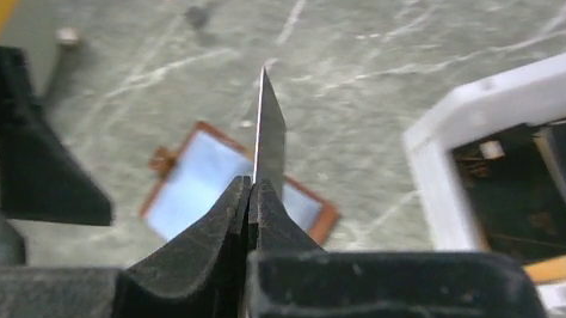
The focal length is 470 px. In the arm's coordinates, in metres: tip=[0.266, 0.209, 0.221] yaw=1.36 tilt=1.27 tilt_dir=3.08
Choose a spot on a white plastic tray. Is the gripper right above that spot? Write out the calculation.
White plastic tray: pixel (540, 91)
Going straight down, the gripper lands at: (402, 247)
Offset right in the picture ≈ 0.097 m
Offset up in the picture ≈ 0.076 m
Picture right, in the arm's axes = (cos(yaw), sin(yaw)) = (cos(1.36), sin(1.36)) = (0.209, 0.978)
Picture up, in the arm's axes = (-sin(yaw), cos(yaw)) = (-0.978, 0.209)
Move = offset right × picture right + offset up × picture up = 0.097 × (0.209, 0.978) + 0.076 × (-0.978, 0.209) = (-0.054, 0.111) m
Goal = tip + move = (0.266, 0.209) + (-0.054, 0.111) = (0.212, 0.320) m
Distance to move = √((-0.054)² + 0.111²) = 0.123 m
Lined up (within 0.02 m)? 0.123 ≥ 0.02, so no
